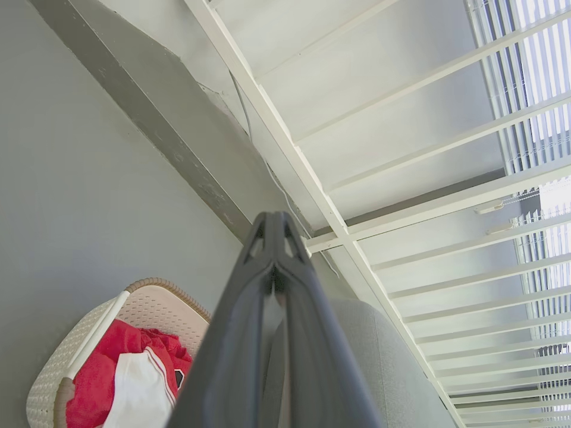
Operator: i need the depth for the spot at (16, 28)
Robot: Maybe 45.0 cm.
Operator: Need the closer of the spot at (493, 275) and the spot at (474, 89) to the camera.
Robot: the spot at (474, 89)
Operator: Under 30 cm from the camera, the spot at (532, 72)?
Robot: No.
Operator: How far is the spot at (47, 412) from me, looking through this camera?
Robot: Approximately 25.9 cm.
